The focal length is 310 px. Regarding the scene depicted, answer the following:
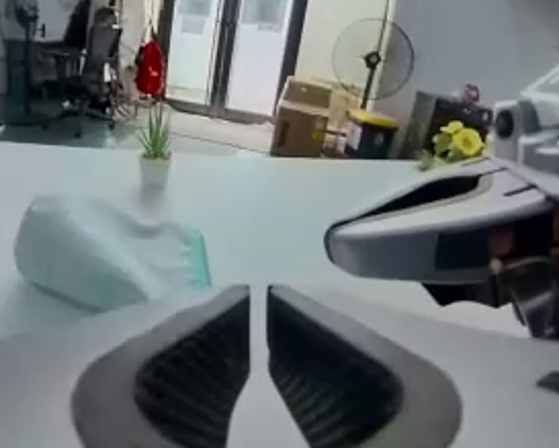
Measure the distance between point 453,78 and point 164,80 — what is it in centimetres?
302.5

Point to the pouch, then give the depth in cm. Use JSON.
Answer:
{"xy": [103, 246], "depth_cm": 26.8}

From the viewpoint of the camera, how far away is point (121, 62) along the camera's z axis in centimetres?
246.2

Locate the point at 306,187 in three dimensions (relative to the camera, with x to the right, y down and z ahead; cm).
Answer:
(4.9, -6.6, 56.2)

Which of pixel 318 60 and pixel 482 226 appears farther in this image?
pixel 318 60

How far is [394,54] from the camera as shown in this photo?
8.266 ft

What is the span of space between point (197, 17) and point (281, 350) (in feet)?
11.78

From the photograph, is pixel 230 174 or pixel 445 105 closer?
pixel 230 174

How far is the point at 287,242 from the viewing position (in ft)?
1.35

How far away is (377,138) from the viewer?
2498 millimetres

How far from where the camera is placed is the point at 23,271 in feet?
0.80

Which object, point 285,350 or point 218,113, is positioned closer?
point 285,350

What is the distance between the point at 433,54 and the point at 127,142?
2933mm

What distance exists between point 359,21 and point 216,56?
1575 mm

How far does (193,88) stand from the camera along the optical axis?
125.41 inches

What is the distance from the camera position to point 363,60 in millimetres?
2602

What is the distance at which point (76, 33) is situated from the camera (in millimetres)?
2291

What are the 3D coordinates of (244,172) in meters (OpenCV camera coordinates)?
(-0.065, -0.094, 0.570)
